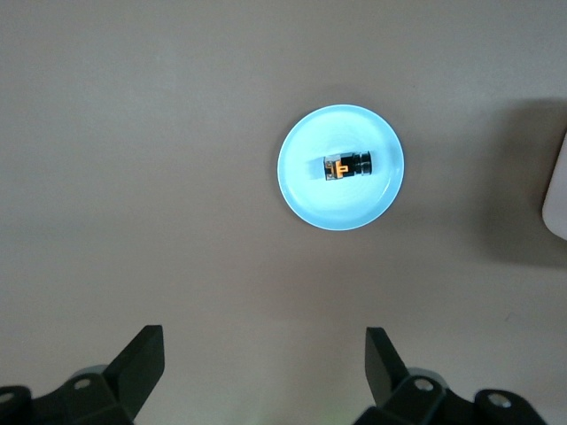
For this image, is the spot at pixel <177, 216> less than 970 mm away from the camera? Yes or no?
Yes

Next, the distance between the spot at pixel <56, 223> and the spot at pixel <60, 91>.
207 mm

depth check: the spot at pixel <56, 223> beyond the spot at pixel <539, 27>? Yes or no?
Yes

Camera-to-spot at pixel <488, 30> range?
469 mm

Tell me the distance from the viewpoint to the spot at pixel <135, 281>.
580 mm

